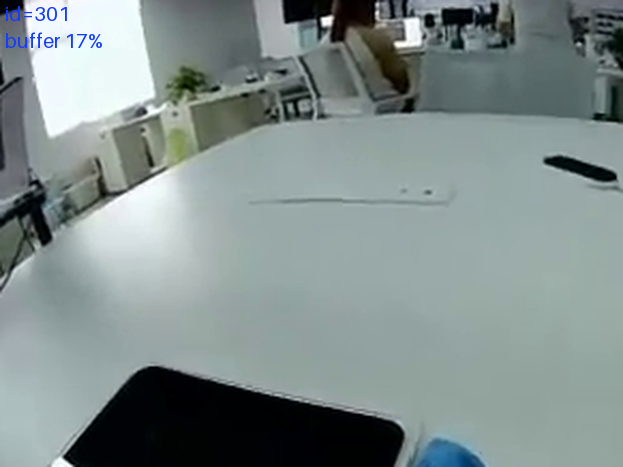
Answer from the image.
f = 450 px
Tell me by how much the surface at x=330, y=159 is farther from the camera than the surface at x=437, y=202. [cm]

The front-to-back separation from the surface at x=437, y=202 back to the surface at x=330, y=159 is 28.8 cm.

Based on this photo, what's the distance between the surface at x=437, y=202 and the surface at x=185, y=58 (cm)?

In the real scene, the surface at x=437, y=202 and the surface at x=185, y=58 are separated by 619.0 cm, point to point.

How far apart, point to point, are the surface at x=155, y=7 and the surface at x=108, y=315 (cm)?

A straight line from the surface at x=155, y=7 to the surface at x=108, y=315 would be 623.3 cm long.

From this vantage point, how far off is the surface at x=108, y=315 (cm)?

Looking through the camera, the surface at x=108, y=315 is about 46.0 cm away.

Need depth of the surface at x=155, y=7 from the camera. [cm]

The z-distance from the camera to the surface at x=155, y=7 is 540.4 cm.

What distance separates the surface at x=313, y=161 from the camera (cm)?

The camera sees the surface at x=313, y=161 at a depth of 85.0 cm.

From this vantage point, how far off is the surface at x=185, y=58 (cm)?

In camera coordinates, the surface at x=185, y=58 has a depth of 587.2 cm.

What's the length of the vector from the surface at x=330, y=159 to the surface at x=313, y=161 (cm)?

Straight-line distance, the surface at x=330, y=159 to the surface at x=313, y=161: 3.8 cm.

